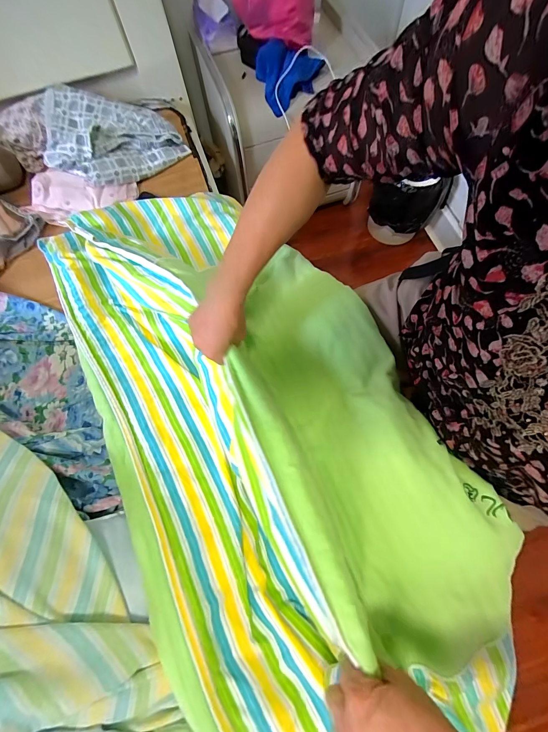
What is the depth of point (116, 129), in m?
0.73
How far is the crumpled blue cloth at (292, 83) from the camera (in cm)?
83.5
